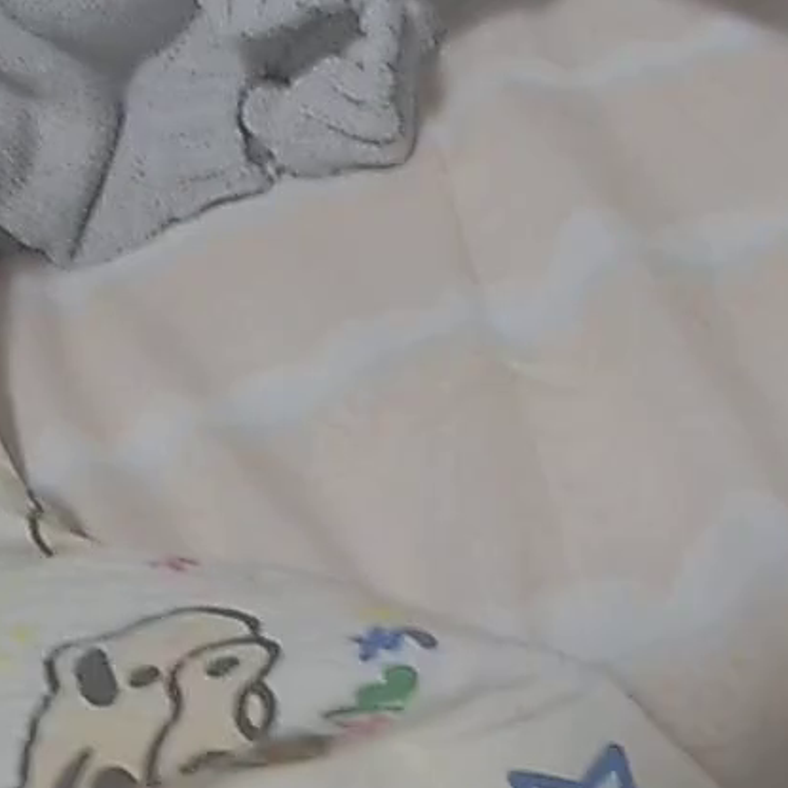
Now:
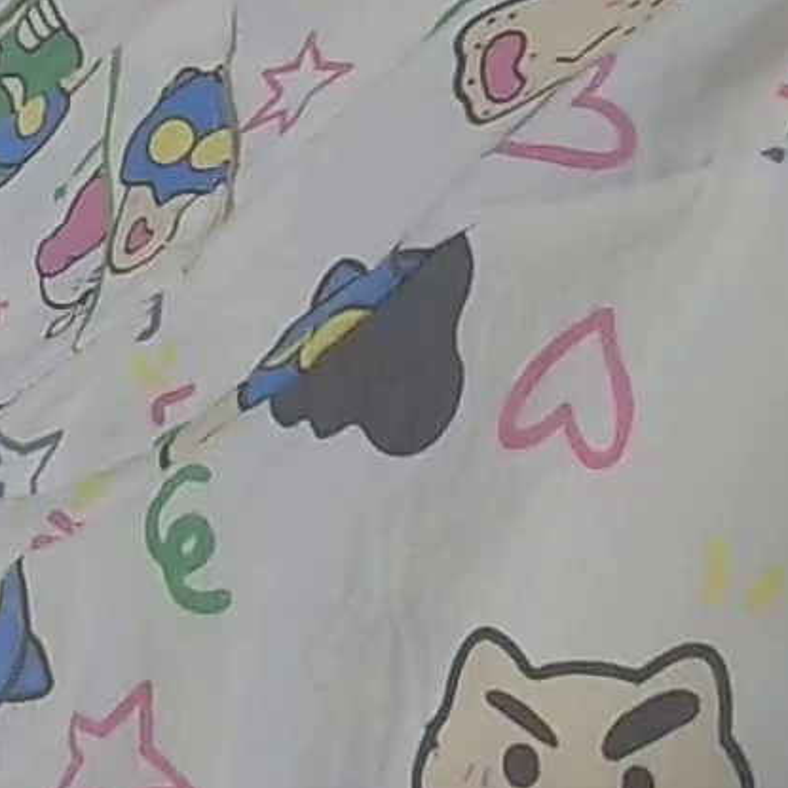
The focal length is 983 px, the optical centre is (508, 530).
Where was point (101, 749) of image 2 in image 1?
out of view
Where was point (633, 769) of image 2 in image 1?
out of view
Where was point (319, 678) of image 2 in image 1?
out of view
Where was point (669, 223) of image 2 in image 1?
out of view
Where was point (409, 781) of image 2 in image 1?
out of view
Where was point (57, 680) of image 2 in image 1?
out of view
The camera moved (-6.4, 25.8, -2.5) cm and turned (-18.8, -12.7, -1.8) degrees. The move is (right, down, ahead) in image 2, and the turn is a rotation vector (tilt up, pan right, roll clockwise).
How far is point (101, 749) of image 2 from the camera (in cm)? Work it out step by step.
In image 1: out of view, so can't triangulate
Depth by eye: about 16.4 cm
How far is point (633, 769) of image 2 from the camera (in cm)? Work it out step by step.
In image 1: out of view, so can't triangulate
Depth by eye: about 12.8 cm
